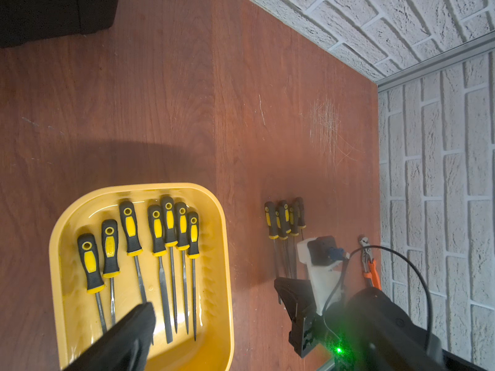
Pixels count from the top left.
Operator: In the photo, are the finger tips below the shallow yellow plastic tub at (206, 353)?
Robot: no
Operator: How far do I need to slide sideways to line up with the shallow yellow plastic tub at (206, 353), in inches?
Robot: left 2.5
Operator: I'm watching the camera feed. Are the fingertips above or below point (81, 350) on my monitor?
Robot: above
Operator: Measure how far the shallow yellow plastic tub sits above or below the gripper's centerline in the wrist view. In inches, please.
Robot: down 9.0
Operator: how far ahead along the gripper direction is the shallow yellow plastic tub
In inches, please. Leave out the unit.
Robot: 3.8
